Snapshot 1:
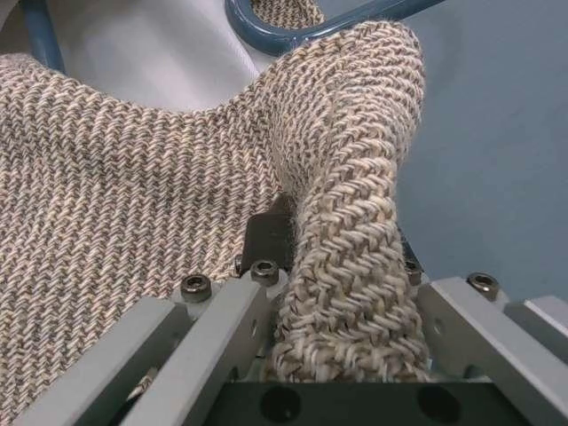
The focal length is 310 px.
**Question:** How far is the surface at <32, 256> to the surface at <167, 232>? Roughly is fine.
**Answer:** About 8 cm.

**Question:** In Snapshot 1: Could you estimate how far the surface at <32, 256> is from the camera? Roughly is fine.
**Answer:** About 18 cm.

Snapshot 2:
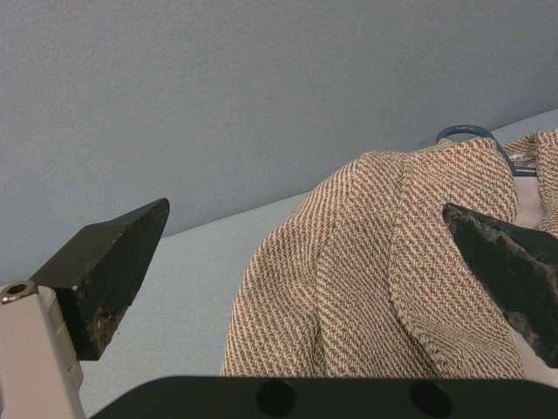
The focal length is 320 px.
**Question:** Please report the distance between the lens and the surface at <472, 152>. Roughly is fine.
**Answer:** About 20 cm.

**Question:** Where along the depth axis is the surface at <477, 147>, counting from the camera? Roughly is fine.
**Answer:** About 20 cm.

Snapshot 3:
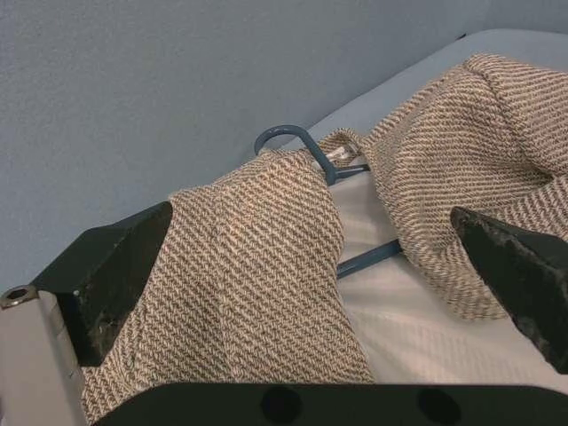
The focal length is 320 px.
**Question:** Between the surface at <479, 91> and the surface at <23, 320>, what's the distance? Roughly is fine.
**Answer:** About 25 cm.

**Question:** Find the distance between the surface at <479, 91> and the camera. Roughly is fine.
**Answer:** About 20 cm.

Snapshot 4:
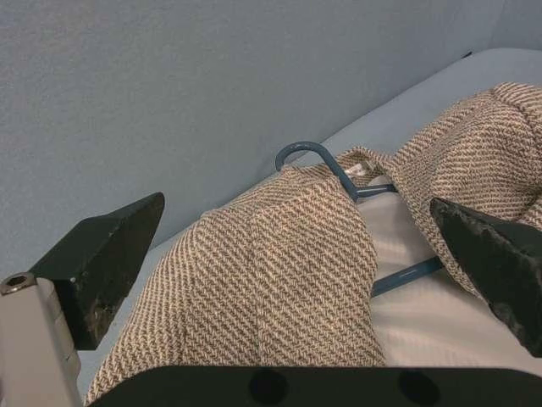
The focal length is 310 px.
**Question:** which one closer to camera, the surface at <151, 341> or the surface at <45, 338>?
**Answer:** The surface at <45, 338>.

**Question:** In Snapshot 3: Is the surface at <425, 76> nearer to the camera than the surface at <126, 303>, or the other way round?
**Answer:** The surface at <126, 303>.

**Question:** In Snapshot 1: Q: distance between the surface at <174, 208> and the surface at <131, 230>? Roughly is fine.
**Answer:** About 3 cm.

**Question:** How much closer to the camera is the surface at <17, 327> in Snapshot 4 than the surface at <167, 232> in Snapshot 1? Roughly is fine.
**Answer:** 12 cm.

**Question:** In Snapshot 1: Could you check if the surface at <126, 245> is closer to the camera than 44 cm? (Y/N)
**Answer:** Y.

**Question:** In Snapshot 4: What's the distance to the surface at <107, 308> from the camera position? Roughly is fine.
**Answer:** About 9 cm.

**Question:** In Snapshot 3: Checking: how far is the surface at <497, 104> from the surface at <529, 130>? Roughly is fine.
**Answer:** About 3 cm.

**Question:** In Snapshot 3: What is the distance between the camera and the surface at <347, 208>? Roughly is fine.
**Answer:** About 24 cm.

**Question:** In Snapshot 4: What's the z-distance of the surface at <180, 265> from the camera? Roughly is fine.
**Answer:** About 19 cm.

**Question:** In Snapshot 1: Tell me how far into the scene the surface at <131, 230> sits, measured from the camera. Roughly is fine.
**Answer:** About 19 cm.

